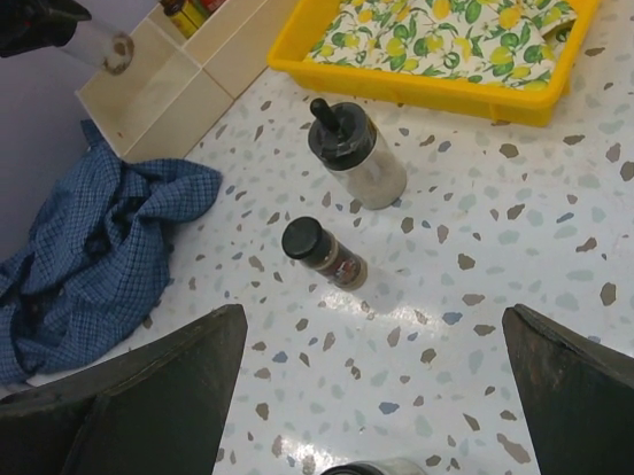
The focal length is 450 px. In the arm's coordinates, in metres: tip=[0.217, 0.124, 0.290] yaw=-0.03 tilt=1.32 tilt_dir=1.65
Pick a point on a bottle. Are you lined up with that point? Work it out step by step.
Bottle: at (346, 139)
Where the gripper would land, going straight down: (508, 402)
Offset right in the picture ≈ -0.100 m
Offset up in the picture ≈ 0.221 m
Picture right, in the arm's axes = (cos(yaw), sin(yaw)) = (cos(-0.03), sin(-0.03)) = (1.000, -0.030)
Picture up, in the arm's axes = (-sin(yaw), cos(yaw)) = (0.030, 1.000)
Move = offset right * picture right + offset up * picture up = -0.100 * (1.000, -0.030) + 0.221 * (0.030, 1.000) = (-0.093, 0.224) m
Goal = tip + move = (0.217, 0.124) + (-0.093, 0.224) = (0.124, 0.348) m
Length of the move = sqrt((-0.093)^2 + 0.224^2) = 0.243 m
Lined up (within 0.02 m)? 0.243 >= 0.02, so no
